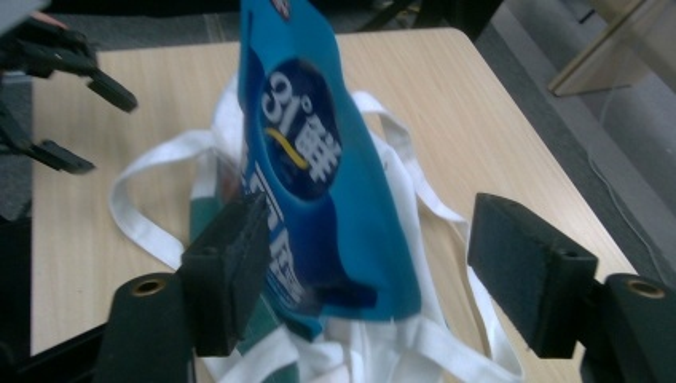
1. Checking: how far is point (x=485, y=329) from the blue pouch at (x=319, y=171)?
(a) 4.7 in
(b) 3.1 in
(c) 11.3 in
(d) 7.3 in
c
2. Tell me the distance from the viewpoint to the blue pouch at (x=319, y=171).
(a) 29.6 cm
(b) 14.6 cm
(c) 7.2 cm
b
